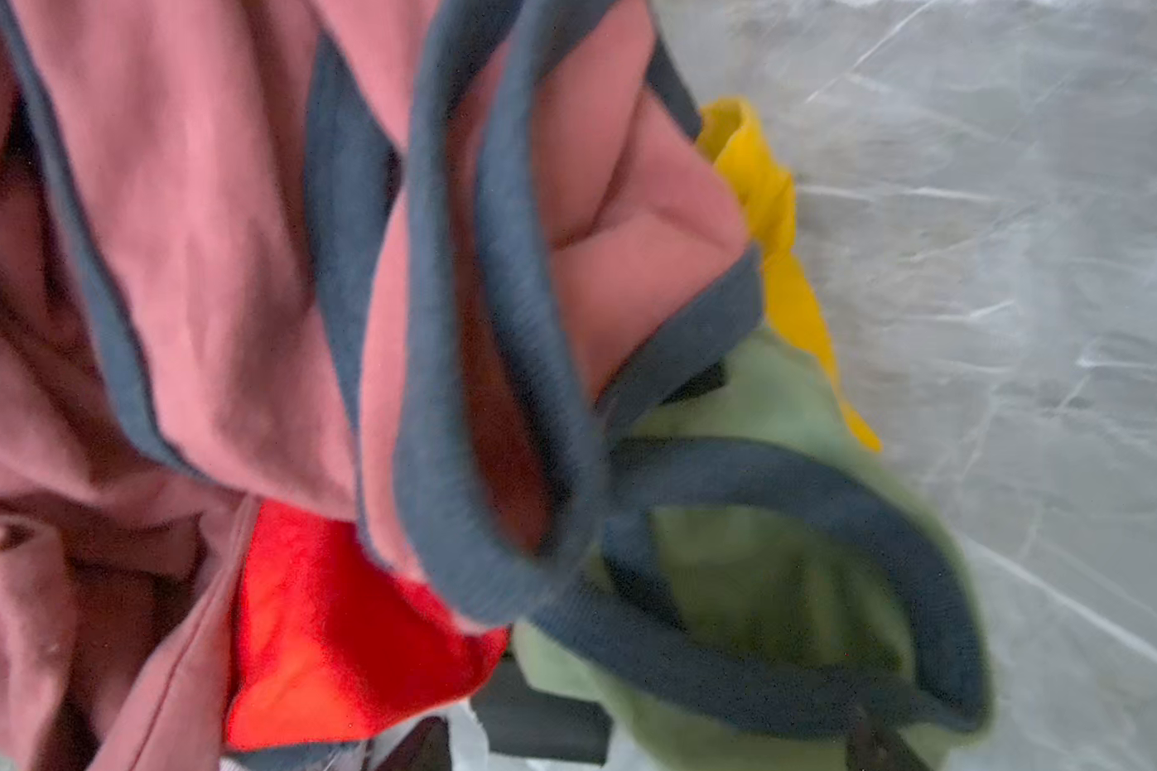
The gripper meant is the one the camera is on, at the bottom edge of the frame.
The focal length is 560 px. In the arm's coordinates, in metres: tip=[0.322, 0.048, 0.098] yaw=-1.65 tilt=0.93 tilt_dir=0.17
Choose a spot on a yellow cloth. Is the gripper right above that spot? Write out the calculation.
Yellow cloth: pixel (730, 142)
Where the gripper would land: (729, 722)
Error right in the image ~ 0.023 m
Error up in the image ~ 0.154 m
Image right, in the arm's axes = (cos(yaw), sin(yaw)) = (cos(-1.65), sin(-1.65)) = (-0.079, -0.997)
Image up, in the arm's axes = (-sin(yaw), cos(yaw)) = (0.997, -0.079)
Move = error right * image right + error up * image up = 0.023 * (-0.079, -0.997) + 0.154 * (0.997, -0.079) = (0.152, -0.035) m
Goal = tip + move = (0.322, 0.048) + (0.152, -0.035) = (0.474, 0.013) m
Distance to move = sqrt(0.152**2 + (-0.035)**2) = 0.156 m
Lined up (within 0.02 m)? 0.156 >= 0.02, so no
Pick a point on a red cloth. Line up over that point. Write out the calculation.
Red cloth: pixel (355, 656)
Where the gripper would land: (729, 722)
Error right in the image ~ -0.070 m
Error up in the image ~ 0.015 m
Image right, in the arm's axes = (cos(yaw), sin(yaw)) = (cos(-1.65), sin(-1.65)) = (-0.079, -0.997)
Image up, in the arm's axes = (-sin(yaw), cos(yaw)) = (0.997, -0.079)
Move = error right * image right + error up * image up = -0.070 * (-0.079, -0.997) + 0.015 * (0.997, -0.079) = (0.020, 0.069) m
Goal = tip + move = (0.322, 0.048) + (0.020, 0.069) = (0.342, 0.117) m
Distance to move = sqrt(0.020**2 + 0.069**2) = 0.072 m
Lined up before moving (within 0.02 m)? 0.072 >= 0.02, so no
